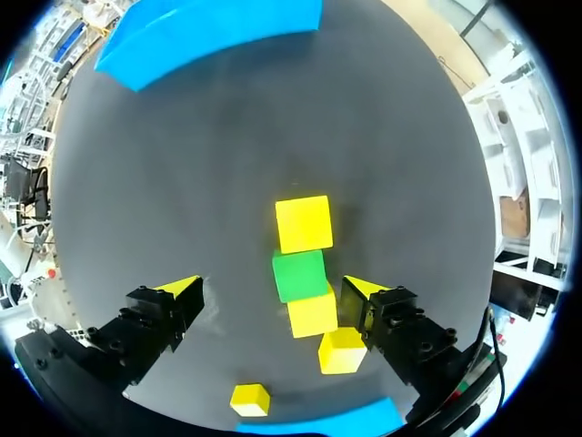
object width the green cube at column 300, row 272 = 2.7 cm.
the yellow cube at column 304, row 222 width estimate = 2.8 cm.
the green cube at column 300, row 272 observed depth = 10.3 cm.
